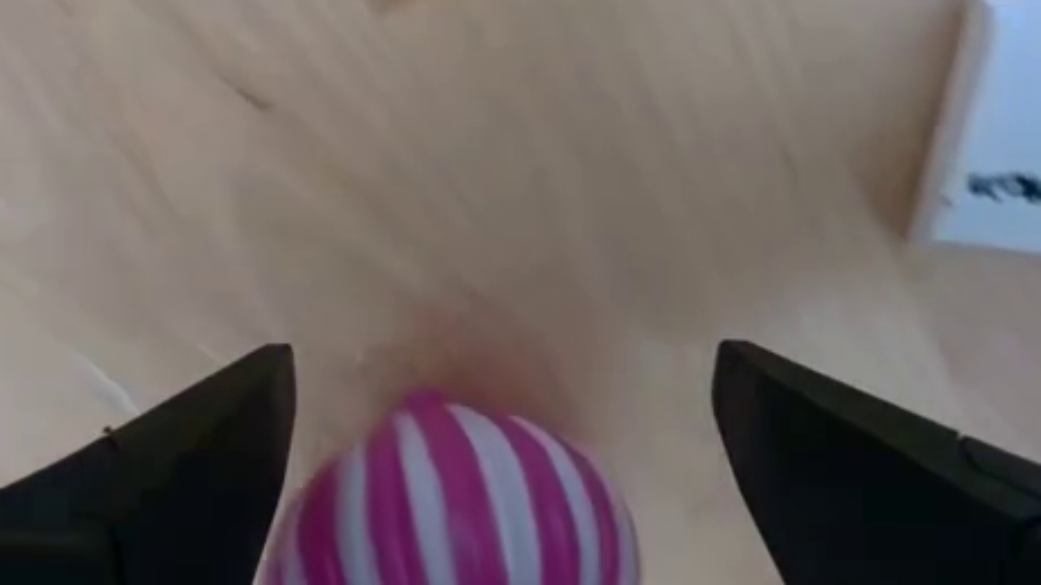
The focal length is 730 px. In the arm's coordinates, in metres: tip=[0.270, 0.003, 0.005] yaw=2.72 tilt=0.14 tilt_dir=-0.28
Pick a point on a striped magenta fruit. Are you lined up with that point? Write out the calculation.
Striped magenta fruit: at (457, 547)
Where the gripper would land: (508, 318)
Error right in the image ≈ -0.005 m
Error up in the image ≈ -0.014 m
Image right, in the arm's axes = (cos(yaw), sin(yaw)) = (cos(2.72), sin(2.72)) = (-0.912, 0.409)
Image up, in the arm's axes = (-sin(yaw), cos(yaw)) = (-0.409, -0.912)
Move = error right × image right + error up × image up = -0.005 × (-0.912, 0.409) + (-0.014) × (-0.409, -0.912) = (0.010, 0.011) m
New position = tip + move = (0.270, 0.003) + (0.010, 0.011) = (0.280, 0.014) m
Distance to move = √(0.010² + 0.011²) = 0.015 m
Lined up (within 0.02 m)? 0.015 < 0.02, so yes
